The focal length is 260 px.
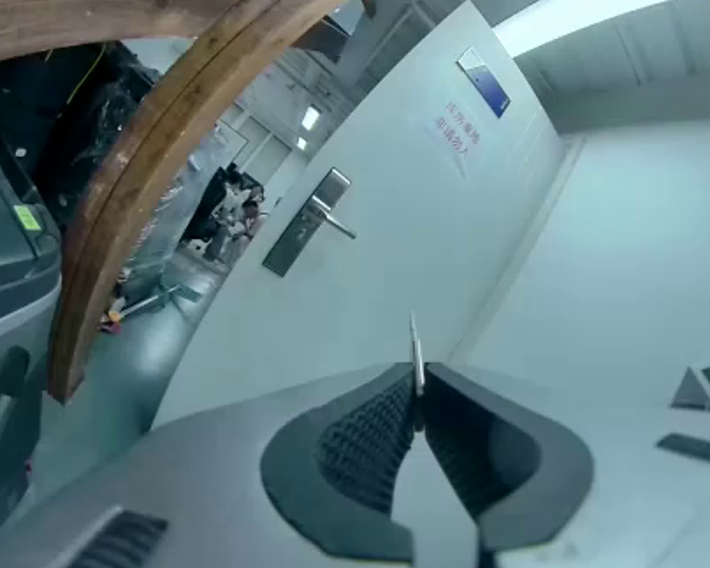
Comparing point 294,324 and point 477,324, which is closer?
point 294,324

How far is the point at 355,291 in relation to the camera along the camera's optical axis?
87.8 centimetres

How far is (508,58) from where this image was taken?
2.361 ft

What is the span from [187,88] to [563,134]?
1.68 meters

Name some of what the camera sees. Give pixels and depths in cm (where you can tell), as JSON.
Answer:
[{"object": "key", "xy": [415, 345]}, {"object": "lock plate", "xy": [310, 222], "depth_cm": 76.4}]

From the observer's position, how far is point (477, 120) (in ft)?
2.58

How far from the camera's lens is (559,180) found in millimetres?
951

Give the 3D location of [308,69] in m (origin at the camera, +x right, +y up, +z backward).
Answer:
(-0.687, 2.519, -2.593)

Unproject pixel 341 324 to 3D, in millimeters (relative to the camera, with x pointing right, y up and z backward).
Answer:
(-44, -134, -901)

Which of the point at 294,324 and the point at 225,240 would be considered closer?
the point at 294,324

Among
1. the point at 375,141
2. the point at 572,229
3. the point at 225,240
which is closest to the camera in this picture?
the point at 375,141

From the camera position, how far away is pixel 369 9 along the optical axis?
1.14 m

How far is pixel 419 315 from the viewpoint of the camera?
3.210ft

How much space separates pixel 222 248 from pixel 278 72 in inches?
101.58

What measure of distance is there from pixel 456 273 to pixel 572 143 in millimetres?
979

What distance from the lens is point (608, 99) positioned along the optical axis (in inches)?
31.35

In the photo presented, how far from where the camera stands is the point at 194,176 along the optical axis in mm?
1171

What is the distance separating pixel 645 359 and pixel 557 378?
0.28m
